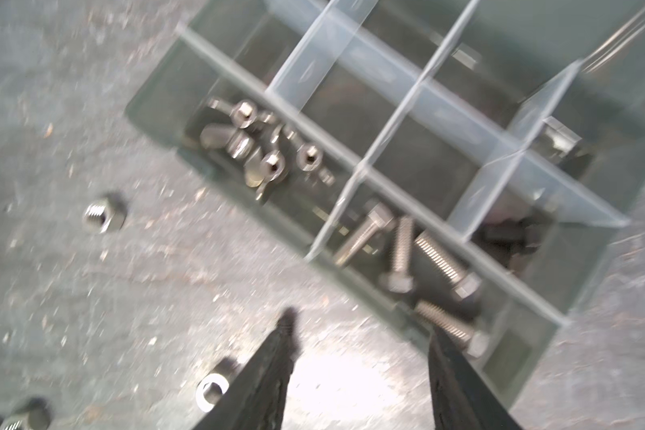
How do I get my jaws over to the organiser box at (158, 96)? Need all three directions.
Left by 138 mm, up by 59 mm and forward by 138 mm.
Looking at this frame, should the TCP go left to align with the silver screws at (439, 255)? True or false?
False.
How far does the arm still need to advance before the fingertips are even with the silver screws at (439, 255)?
94 mm.
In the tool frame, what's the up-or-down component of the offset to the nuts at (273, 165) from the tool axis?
Up by 13 mm.
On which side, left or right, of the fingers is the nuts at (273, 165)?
Left.
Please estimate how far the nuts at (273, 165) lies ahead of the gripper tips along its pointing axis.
133 mm.
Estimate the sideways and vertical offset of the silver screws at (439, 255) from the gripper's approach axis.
Right by 60 mm and down by 38 mm.
